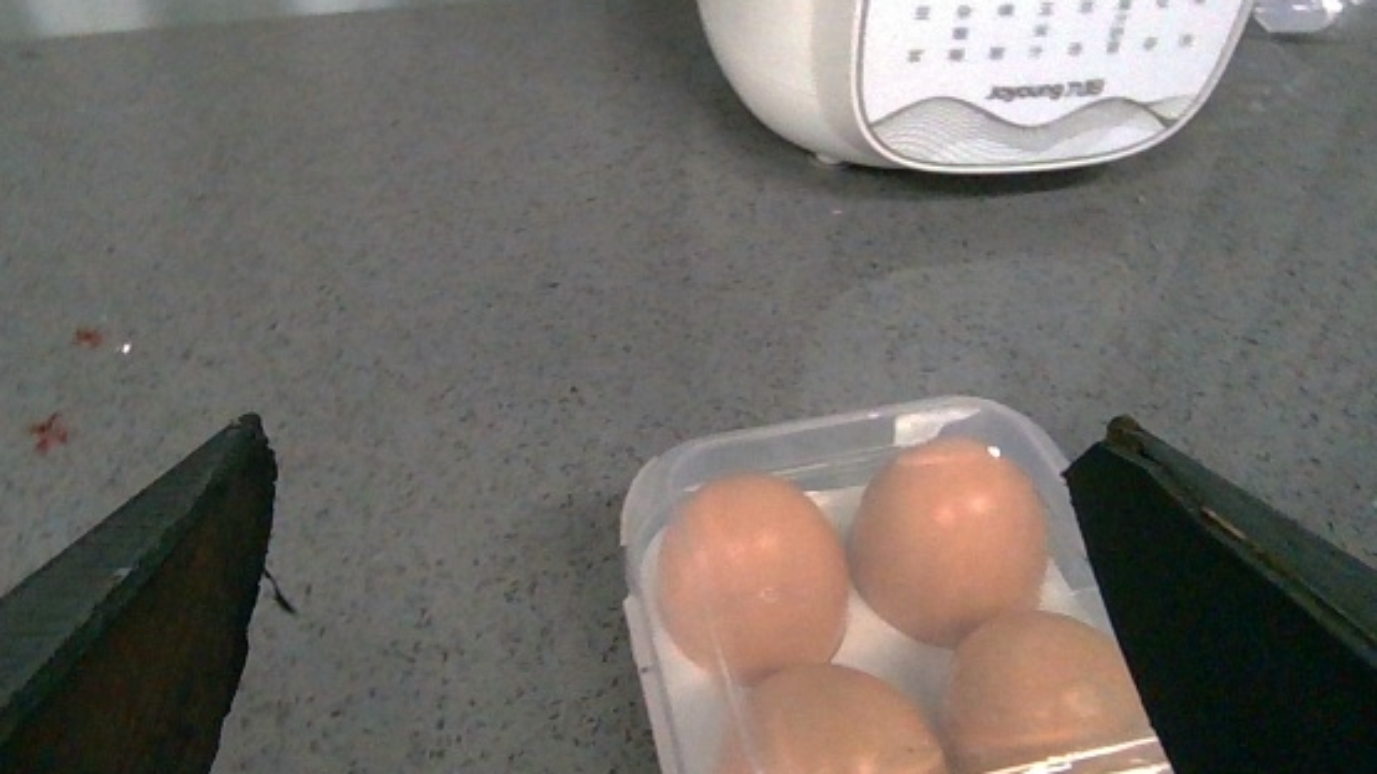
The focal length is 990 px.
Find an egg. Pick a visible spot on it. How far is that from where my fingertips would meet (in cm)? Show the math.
Where the fingertips would meet: pixel (668, 454), depth: about 10.2 cm
Egg: pixel (949, 527), depth: about 20.3 cm
Forward = object depth - fingertip depth = 20.3 - 10.2 = 10.1 cm
Right of the fingertips: about 6.7 cm
Down from the fingertips: about 3.7 cm
Straight-line distance = sqrt(forward^2 + right^2 + down^2) = sqrt(10.1^2 + 6.7^2 + 3.7^2) = 12.7 cm
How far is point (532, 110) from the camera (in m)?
0.507
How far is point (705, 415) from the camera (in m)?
0.312
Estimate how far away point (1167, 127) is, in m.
0.397
